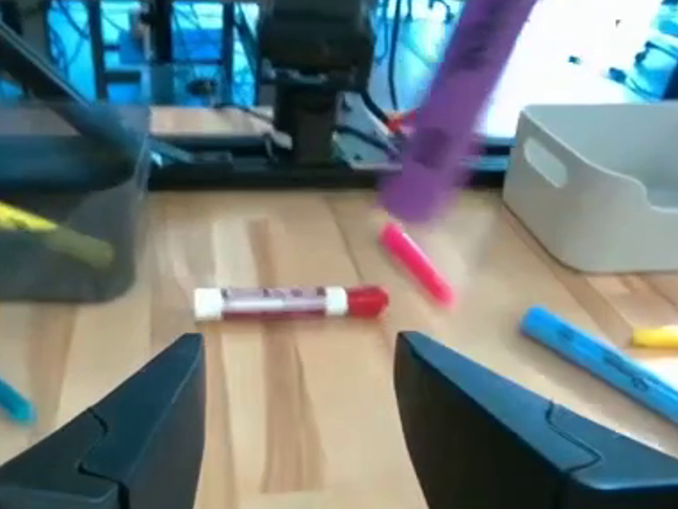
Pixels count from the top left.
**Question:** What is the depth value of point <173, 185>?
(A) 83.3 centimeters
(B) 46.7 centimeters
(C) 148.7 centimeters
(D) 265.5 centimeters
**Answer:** B

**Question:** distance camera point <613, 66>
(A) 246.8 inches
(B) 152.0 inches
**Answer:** B

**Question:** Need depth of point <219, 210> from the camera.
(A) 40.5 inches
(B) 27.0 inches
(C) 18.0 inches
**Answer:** C

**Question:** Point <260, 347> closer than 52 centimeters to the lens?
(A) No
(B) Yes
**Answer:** B

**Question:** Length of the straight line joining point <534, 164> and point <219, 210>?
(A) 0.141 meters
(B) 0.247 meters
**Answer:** B

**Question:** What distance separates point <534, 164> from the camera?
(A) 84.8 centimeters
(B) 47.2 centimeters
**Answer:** B

